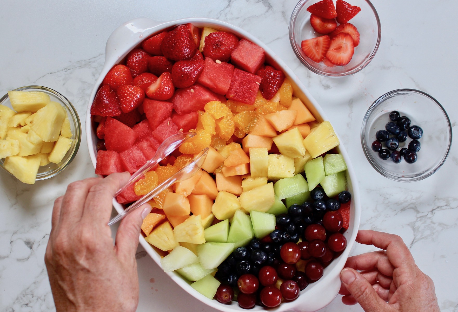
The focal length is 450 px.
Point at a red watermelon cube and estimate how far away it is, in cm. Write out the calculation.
Location: (216, 76)
Edges: (204, 61), (228, 88)
Span in pixels = √((228 − 204)² + (88 − 61)²) = 36 px
Physical span ≈ 3.9 cm
Depth = focal length × physical span ÷ span in pixels = 450 × 3.9 ÷ 36 = 48.8 cm
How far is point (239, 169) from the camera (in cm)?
49.0
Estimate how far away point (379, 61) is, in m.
0.558
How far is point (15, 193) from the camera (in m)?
0.547
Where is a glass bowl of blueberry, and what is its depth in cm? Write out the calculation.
Location: (405, 134)
Edges: (399, 90), (413, 180)
Span in pixels = √((413 − 399)² + (180 − 90)²) = 91 px
Physical span ≈ 11.3 cm
Depth = focal length × physical span ÷ span in pixels = 450 × 11.3 ÷ 91 = 55.9 cm
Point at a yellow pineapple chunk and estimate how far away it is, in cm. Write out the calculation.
Location: (28, 100)
Edges: (9, 100), (50, 101)
Span in pixels = √((50 − 9)² + (101 − 100)²) = 41 px
Physical span ≈ 4.6 cm
Depth = focal length × physical span ÷ span in pixels = 450 × 4.6 ÷ 41 = 50.5 cm
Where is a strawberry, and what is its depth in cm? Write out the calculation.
Location: (220, 46)
Edges: (203, 52), (238, 38)
Span in pixels = √((238 − 203)² + (52 − 38)²) = 38 px
Physical span ≈ 4.1 cm
Depth = focal length × physical span ÷ span in pixels = 450 × 4.1 ÷ 38 = 48.6 cm
